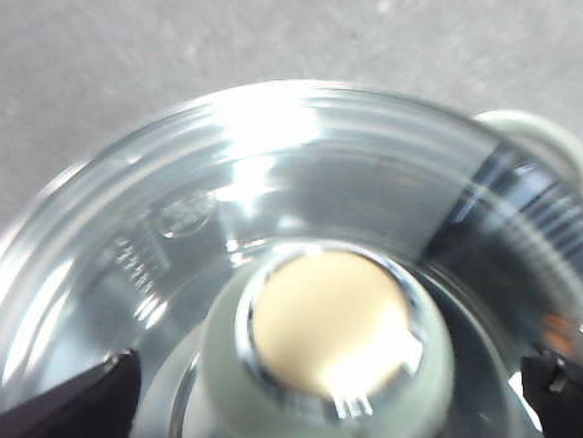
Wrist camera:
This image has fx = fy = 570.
| gripper-frame vertical shift to the knob seen at (325, 325) | 0.004 m up. |
| TCP approach distance the knob seen at (325, 325) | 0.011 m. |
